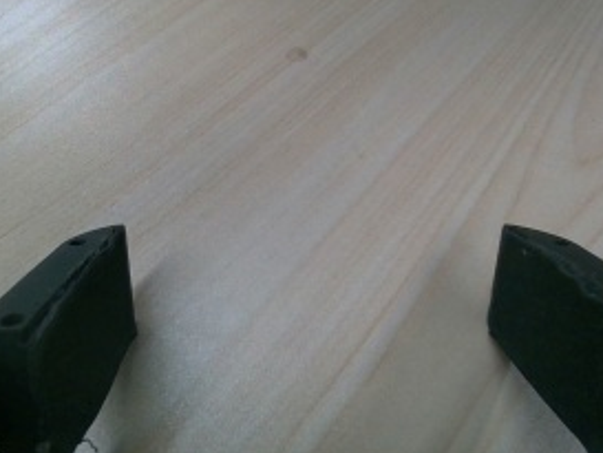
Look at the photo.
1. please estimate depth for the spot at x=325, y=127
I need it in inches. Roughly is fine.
The depth is 5 in.
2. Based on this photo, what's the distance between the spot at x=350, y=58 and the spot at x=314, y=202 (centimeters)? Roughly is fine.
Around 5 cm, point to point.
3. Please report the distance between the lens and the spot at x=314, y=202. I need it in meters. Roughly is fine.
That's 0.12 m.
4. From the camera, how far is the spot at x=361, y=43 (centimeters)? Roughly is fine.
Close to 15 cm.
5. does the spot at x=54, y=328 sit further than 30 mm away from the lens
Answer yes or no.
yes
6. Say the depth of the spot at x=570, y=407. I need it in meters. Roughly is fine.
0.08 m or so.
